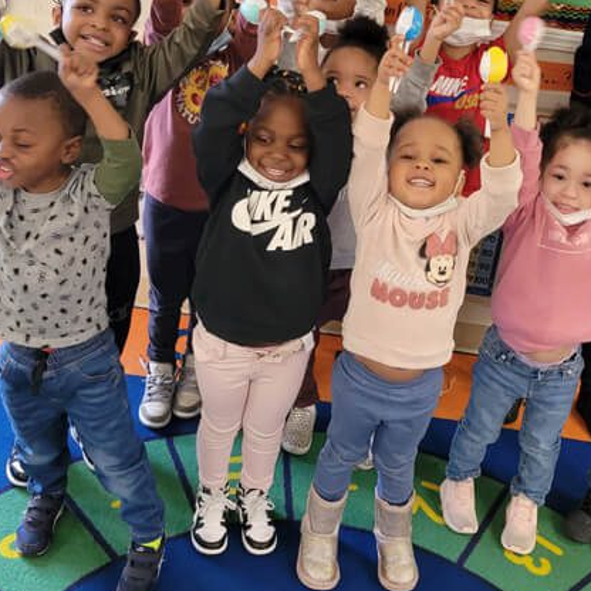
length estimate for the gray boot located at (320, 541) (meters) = 0.17
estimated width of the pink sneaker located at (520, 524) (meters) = 0.06
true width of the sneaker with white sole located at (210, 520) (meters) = 0.06
